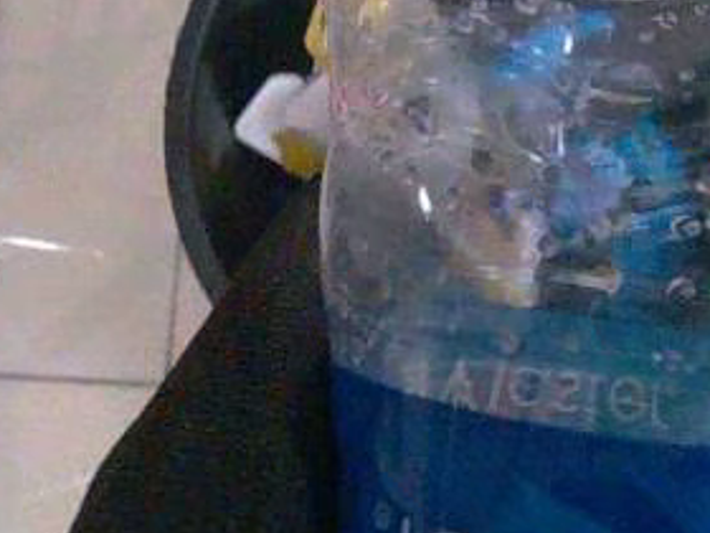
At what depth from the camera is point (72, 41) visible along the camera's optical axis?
66.1 cm

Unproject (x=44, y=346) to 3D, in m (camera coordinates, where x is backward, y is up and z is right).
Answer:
(-0.643, -0.046, -0.183)

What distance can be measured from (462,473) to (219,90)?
367 mm

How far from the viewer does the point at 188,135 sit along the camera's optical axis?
1.314 ft

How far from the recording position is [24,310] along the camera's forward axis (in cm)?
64.7

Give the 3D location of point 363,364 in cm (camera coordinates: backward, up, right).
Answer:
(-6.6, -0.6, 0.1)

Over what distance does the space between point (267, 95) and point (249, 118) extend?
0.040ft

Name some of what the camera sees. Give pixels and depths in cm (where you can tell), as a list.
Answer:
- bin [221,46]: 40.7 cm
- clear plastic bottle [647,176]

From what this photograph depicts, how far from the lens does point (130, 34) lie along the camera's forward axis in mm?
657

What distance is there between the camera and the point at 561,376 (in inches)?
2.34

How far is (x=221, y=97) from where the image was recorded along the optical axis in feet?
1.365

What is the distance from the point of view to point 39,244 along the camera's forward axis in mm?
650

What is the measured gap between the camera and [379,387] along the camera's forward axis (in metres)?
0.064
